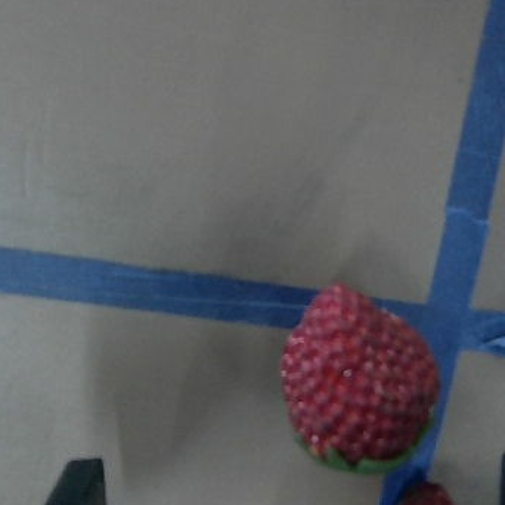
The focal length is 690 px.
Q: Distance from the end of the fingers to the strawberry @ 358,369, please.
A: 4.8 cm
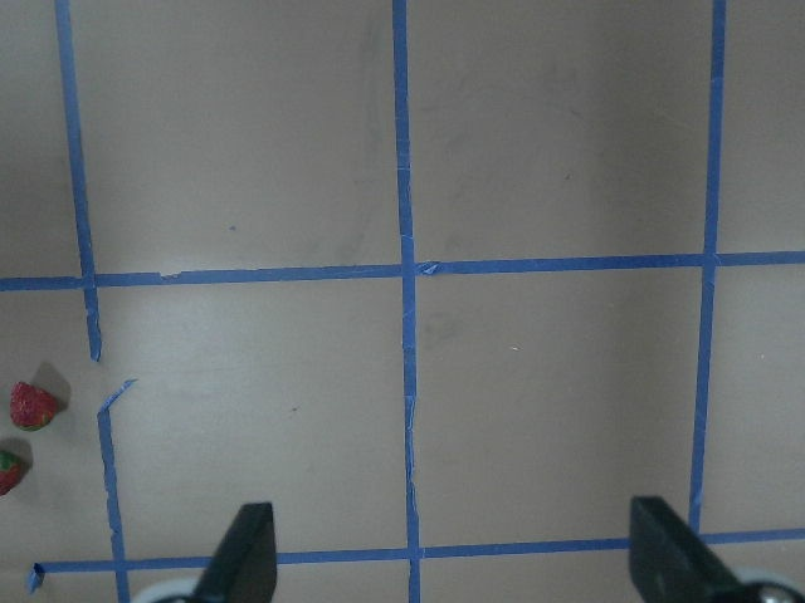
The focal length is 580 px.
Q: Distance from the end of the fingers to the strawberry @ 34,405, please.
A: 39.3 cm
